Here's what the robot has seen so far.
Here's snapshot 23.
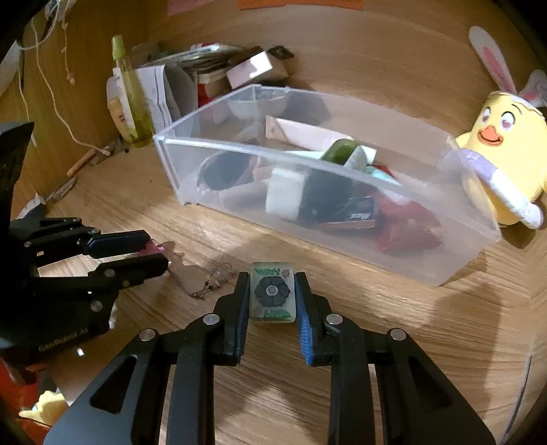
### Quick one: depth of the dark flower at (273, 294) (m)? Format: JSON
{"estimate_m": 0.111}

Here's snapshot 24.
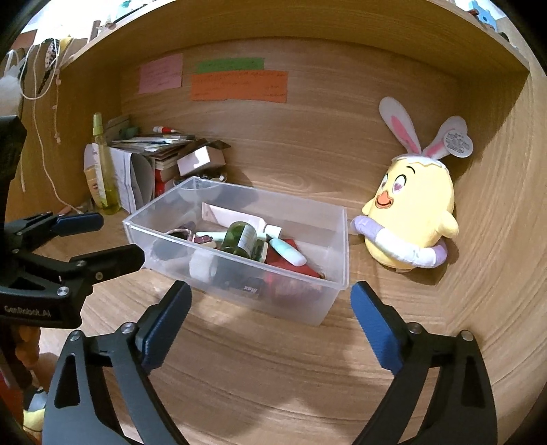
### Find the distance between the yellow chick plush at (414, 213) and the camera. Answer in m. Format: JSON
{"estimate_m": 0.224}

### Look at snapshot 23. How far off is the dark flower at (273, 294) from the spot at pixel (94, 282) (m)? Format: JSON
{"estimate_m": 0.102}

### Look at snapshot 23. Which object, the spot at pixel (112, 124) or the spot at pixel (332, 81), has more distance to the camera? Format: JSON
{"estimate": "spot at pixel (112, 124)"}

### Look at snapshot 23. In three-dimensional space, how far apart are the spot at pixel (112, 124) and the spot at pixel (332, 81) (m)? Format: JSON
{"estimate_m": 0.458}

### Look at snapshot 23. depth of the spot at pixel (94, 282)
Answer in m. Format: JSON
{"estimate_m": 0.084}

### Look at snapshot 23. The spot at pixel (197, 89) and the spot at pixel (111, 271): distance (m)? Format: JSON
{"estimate_m": 0.287}

